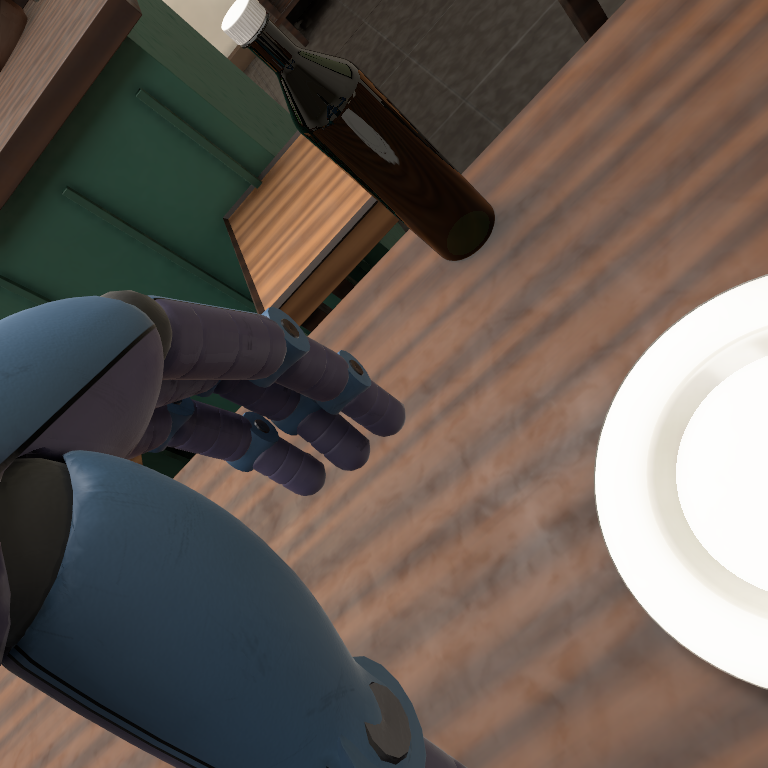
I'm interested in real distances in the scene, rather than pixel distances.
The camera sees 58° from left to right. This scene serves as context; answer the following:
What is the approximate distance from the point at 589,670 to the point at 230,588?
1.396 ft

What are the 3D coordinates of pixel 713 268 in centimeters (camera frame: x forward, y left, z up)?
(50.8, -24.1, 8.4)

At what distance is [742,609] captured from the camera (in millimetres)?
393

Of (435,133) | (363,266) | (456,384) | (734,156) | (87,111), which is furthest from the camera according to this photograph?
(435,133)

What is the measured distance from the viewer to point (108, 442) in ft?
0.335

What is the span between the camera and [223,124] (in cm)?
127.3

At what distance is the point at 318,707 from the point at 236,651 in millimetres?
15

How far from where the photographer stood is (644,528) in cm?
44.8

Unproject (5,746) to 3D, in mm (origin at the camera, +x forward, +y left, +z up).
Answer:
(890, 484, -464)

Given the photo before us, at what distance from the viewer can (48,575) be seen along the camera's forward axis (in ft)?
0.257

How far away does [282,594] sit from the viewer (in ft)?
0.303

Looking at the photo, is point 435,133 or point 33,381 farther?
point 435,133

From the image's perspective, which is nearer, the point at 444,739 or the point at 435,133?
the point at 444,739

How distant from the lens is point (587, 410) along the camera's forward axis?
0.529m

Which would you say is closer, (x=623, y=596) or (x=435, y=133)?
(x=623, y=596)

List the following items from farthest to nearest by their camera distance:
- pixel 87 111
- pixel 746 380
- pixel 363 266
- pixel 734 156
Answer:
pixel 363 266 → pixel 87 111 → pixel 734 156 → pixel 746 380

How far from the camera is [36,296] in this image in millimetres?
1339

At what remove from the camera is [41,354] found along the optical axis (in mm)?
97

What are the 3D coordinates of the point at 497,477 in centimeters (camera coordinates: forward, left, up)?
(55.9, -9.1, -7.5)

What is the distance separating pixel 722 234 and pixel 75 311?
0.512 meters

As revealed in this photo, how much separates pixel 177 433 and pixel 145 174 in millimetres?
1217

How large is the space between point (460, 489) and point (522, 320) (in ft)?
0.516

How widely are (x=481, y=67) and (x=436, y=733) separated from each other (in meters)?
2.123
